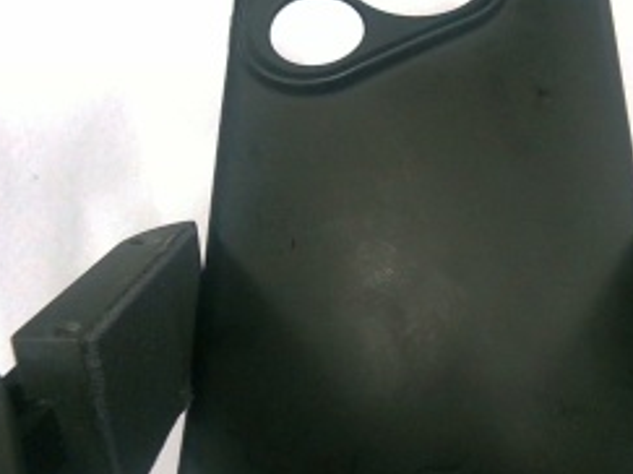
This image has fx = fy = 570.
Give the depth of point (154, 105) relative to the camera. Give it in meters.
0.19 m
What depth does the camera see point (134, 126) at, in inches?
8 in
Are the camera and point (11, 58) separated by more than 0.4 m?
no
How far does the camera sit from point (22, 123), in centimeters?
21 cm
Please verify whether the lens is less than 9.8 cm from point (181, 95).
no
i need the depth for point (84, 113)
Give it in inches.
8 in
